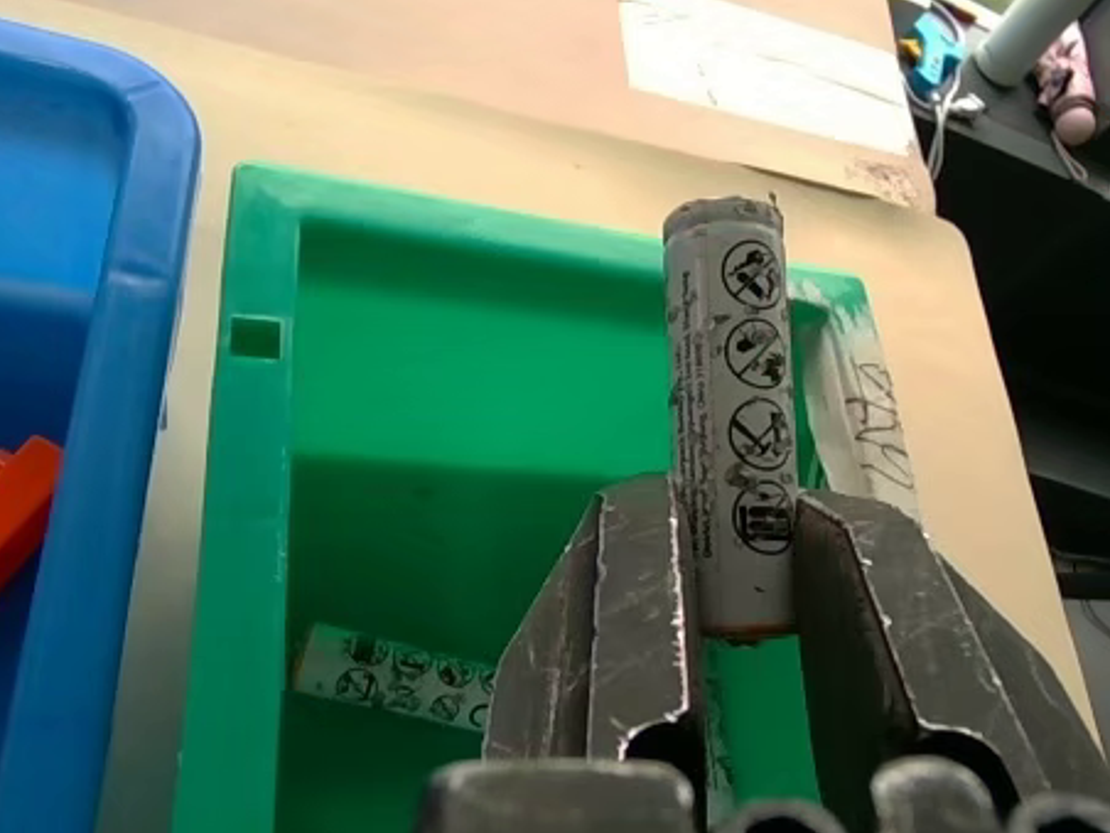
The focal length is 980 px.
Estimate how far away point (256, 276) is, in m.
0.15
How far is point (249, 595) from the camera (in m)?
0.13
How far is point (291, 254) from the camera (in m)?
0.16
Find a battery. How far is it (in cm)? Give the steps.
Pixel: (725, 409)
Opposite edges: (724, 200), (740, 642)
Apparent size = √((740 - 724)² + (642 - 200)²) = 442 px
True size ≈ 4.9 cm
Distance = focal length · true size / apparent size = 980 · 4.9 / 442 = 10.9 cm
